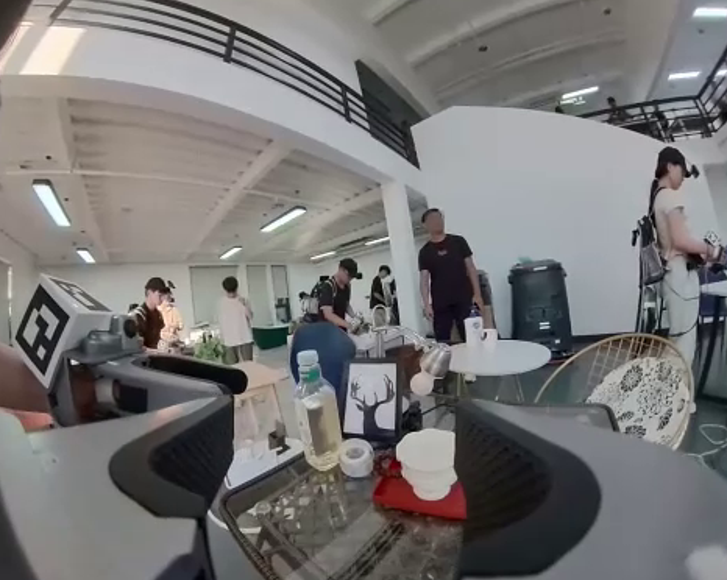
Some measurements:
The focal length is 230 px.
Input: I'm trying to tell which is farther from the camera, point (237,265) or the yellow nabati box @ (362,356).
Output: Yellow nabati box not visible
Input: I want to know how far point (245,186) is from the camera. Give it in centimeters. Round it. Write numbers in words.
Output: Two hundred fifty centimetres
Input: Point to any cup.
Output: (428,460)
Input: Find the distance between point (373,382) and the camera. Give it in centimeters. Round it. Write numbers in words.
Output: Fifty-seven centimetres
